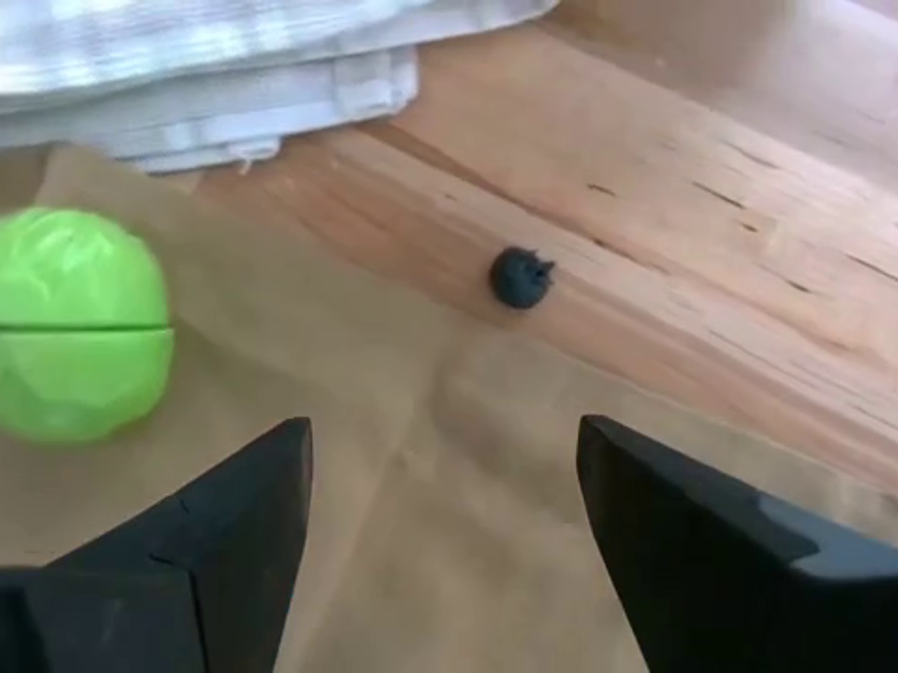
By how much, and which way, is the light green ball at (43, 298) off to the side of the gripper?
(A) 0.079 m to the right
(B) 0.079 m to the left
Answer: B
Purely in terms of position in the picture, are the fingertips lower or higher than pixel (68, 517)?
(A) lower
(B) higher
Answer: B
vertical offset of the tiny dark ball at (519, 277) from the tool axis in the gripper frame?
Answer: 0.017 m up
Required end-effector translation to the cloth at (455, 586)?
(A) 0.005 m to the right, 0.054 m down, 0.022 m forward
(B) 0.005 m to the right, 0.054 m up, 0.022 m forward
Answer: A
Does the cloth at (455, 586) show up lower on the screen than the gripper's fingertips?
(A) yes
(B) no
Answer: A
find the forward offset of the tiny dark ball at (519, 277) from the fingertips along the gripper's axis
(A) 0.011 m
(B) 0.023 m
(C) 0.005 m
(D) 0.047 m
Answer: D
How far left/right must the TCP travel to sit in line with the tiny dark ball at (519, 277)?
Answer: 0.020 m to the right
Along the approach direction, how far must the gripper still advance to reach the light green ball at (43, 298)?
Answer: 0.018 m
